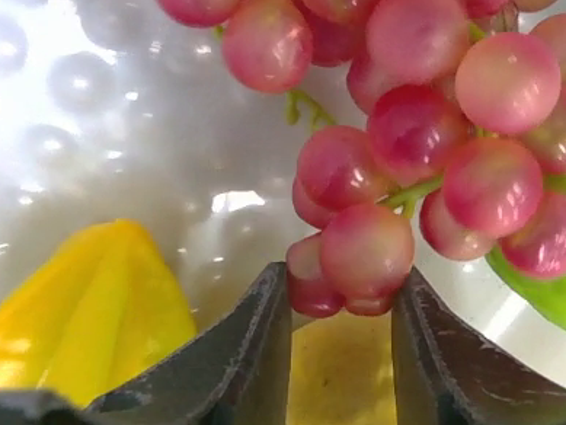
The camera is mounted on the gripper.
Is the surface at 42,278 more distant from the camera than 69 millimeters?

Yep.

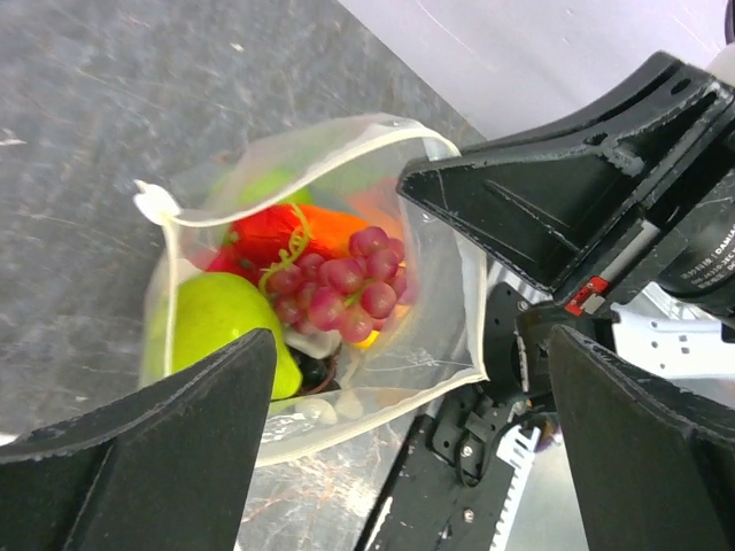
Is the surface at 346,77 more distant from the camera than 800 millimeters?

Nope.

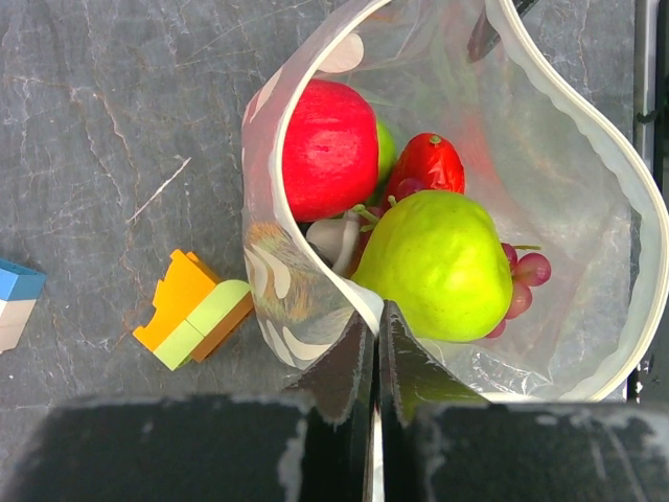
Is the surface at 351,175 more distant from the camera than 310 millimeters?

Nope.

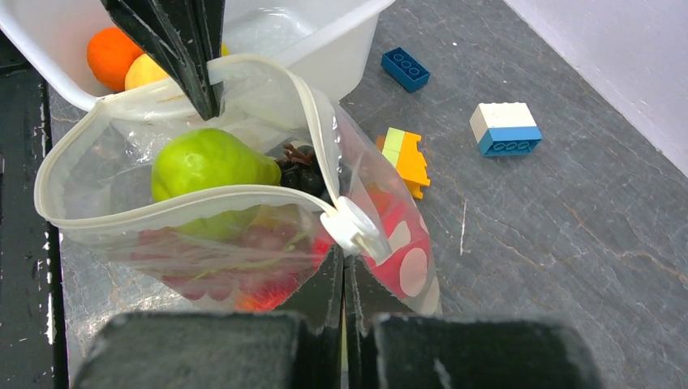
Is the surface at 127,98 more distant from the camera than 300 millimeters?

Nope.

